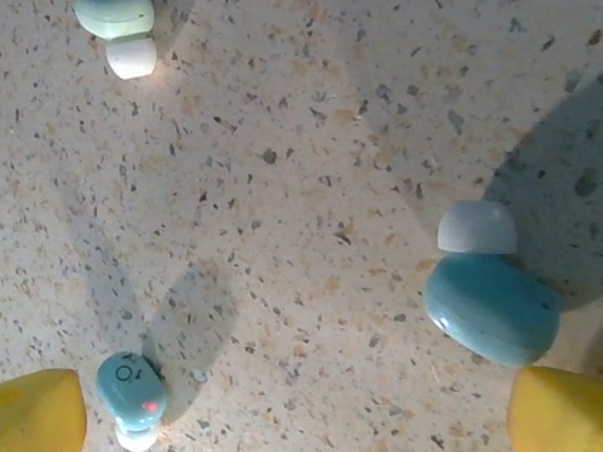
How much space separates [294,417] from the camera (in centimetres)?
13.1

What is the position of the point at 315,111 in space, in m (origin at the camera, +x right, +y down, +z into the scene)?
(0.003, -0.024, 0.114)

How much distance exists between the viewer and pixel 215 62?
0.417ft

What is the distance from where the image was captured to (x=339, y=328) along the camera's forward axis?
4.73 inches

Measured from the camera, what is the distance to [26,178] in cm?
18.0

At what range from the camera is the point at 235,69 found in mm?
124

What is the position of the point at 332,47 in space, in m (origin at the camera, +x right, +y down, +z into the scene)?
(0.006, -0.036, 0.110)

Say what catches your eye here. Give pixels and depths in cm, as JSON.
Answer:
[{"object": "speckled counter", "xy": [328, 57], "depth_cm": 11.0}]

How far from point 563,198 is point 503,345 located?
26 millimetres

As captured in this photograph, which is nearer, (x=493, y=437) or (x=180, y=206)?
(x=493, y=437)

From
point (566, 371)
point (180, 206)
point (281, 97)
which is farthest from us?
point (180, 206)

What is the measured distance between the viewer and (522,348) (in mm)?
89

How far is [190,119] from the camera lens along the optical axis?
0.441ft

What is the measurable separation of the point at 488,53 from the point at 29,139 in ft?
0.476

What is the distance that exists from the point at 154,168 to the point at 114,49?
32mm

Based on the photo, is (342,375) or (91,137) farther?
(91,137)

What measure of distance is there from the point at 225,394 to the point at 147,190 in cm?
5.6

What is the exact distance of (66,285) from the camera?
17.7cm
